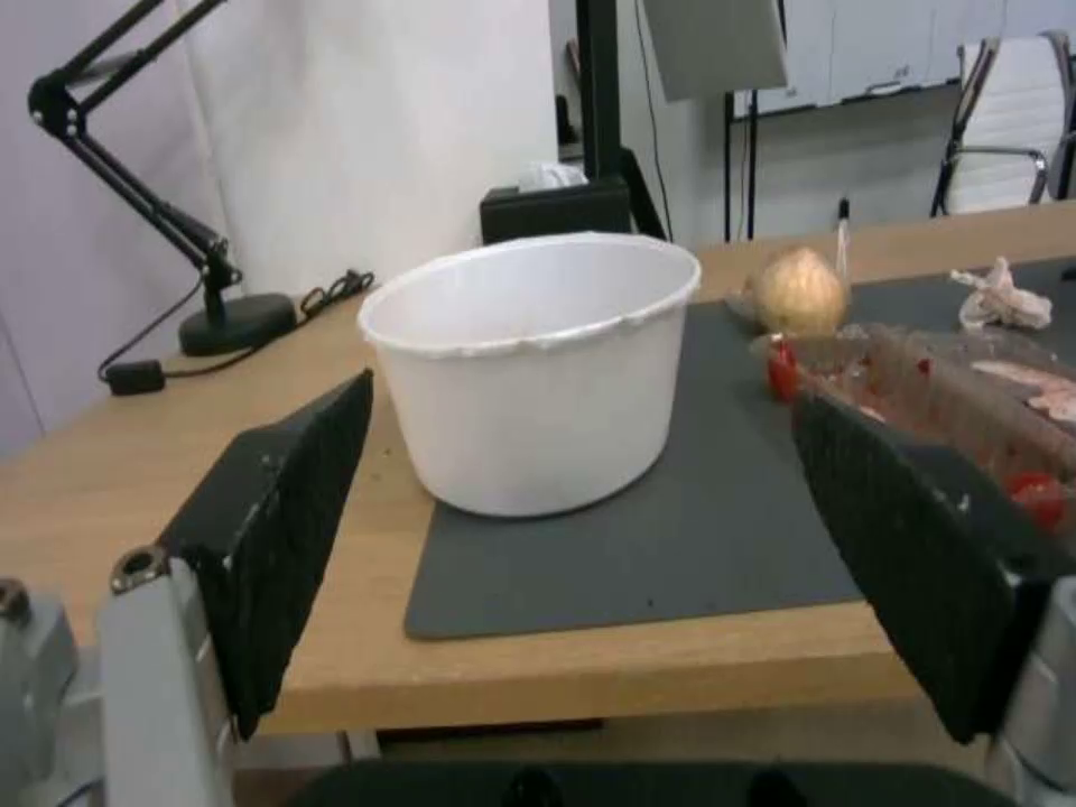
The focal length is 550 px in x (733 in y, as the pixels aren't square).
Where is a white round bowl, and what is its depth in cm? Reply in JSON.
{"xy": [538, 370], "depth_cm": 28.5}
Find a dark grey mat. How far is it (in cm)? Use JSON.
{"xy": [695, 539], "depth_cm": 30.1}
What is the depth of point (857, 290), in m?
0.585
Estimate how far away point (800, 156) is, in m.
2.872
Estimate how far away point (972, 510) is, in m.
0.079
